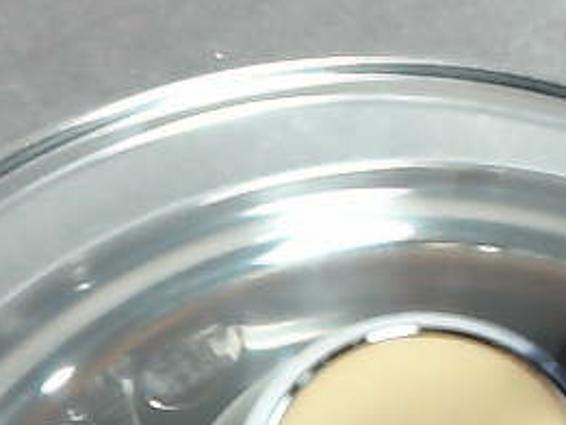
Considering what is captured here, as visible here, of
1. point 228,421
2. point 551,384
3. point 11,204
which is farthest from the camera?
point 11,204

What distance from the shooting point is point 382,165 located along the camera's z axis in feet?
0.628

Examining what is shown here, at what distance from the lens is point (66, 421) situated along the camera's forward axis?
16.8cm

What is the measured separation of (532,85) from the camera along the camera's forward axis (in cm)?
20.1

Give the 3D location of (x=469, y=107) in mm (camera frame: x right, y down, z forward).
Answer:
(38, -22, 198)

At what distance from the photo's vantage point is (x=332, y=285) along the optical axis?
0.588 feet

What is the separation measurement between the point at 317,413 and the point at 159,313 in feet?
0.233

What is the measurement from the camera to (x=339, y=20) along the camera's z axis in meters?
0.492

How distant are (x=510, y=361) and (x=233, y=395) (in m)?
0.067

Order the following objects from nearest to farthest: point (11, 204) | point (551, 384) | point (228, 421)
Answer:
1. point (551, 384)
2. point (228, 421)
3. point (11, 204)

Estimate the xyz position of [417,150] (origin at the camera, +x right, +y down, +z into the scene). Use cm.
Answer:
(2.6, -1.2, 19.3)

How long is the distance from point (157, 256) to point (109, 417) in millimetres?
31

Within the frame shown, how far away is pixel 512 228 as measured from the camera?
0.590 ft

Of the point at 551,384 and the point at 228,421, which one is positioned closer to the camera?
the point at 551,384

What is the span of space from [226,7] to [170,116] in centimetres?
31.0

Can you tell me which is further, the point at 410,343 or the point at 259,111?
the point at 259,111

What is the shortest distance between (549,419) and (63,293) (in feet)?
0.329

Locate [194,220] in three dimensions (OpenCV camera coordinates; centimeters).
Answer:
(-1.6, 0.2, 18.8)

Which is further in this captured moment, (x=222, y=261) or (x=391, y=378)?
(x=222, y=261)

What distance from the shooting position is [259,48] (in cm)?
48.1

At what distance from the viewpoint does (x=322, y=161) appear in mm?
194

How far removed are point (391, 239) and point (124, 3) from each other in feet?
1.167

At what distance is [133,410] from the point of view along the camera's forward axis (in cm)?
16.9
